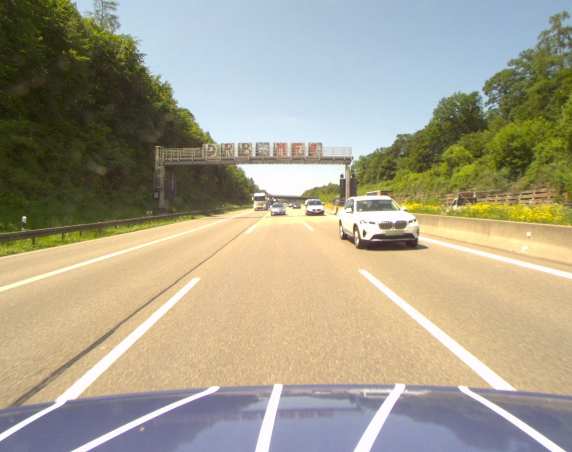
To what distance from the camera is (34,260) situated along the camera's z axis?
39.0 feet

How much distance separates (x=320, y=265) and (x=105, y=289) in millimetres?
5006

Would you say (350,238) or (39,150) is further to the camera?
(39,150)

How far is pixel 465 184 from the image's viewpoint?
5808 centimetres

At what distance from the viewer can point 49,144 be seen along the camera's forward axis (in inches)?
1150

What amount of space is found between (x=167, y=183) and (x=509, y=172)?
42646 millimetres

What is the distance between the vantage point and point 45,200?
23.7 metres

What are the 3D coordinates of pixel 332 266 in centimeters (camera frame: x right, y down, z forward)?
(117, 100, 926)

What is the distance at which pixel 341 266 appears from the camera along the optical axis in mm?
9199

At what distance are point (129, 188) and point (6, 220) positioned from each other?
2102cm

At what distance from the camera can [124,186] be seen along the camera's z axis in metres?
39.4

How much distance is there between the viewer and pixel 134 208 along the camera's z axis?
34.1 m

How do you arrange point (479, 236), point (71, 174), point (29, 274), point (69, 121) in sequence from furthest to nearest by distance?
point (69, 121) → point (71, 174) → point (479, 236) → point (29, 274)

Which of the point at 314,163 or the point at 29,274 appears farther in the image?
the point at 314,163

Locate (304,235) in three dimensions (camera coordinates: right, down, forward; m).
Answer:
(0.86, 0.42, 17.61)

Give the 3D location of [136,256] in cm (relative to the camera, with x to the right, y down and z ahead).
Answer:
(-504, 100, 1213)

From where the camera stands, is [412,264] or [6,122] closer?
[412,264]

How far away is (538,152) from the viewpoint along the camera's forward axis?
43.9m

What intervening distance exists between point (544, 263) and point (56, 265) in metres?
12.8

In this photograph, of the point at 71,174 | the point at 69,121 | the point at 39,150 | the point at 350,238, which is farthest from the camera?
the point at 69,121

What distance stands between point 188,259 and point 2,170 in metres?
21.1

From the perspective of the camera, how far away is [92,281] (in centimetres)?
830

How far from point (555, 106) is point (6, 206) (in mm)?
93341
